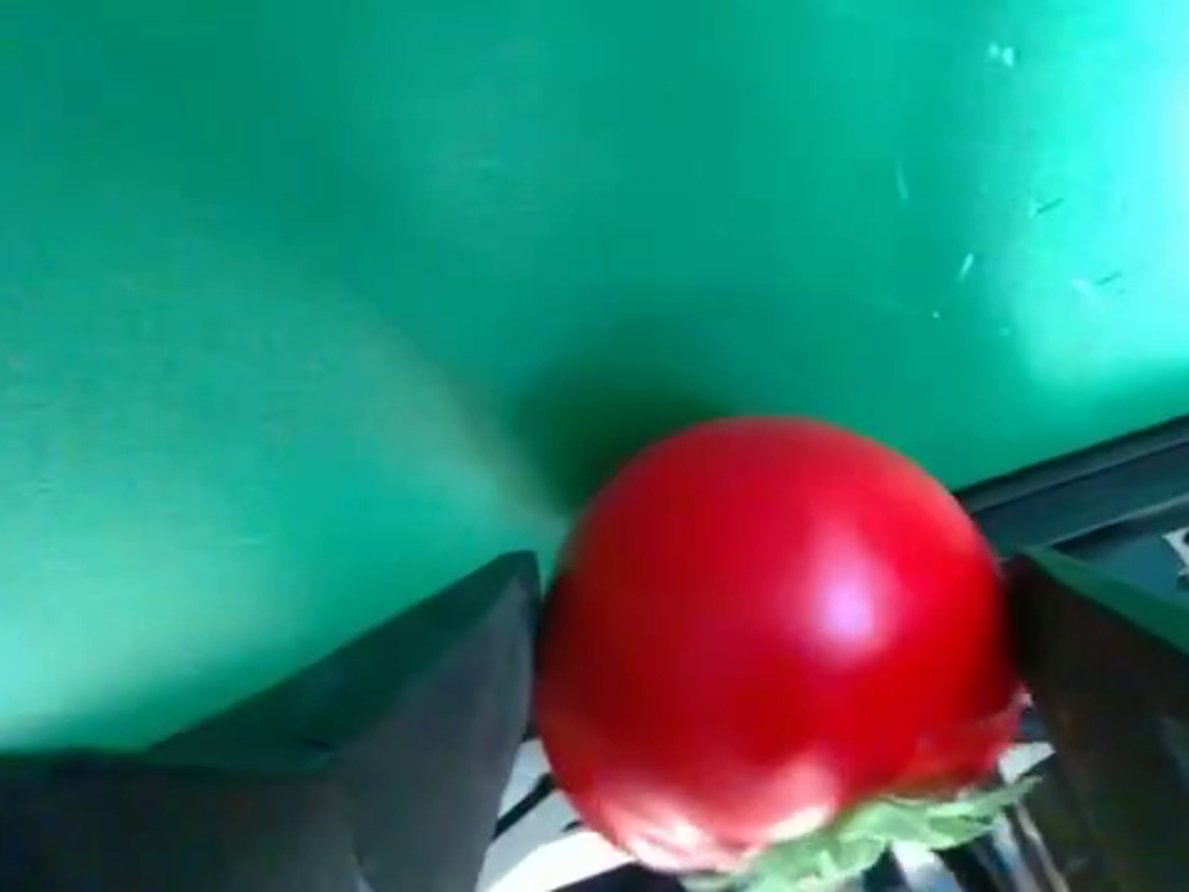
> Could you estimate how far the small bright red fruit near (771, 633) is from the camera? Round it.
~9 cm.
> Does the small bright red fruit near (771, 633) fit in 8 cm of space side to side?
Yep.
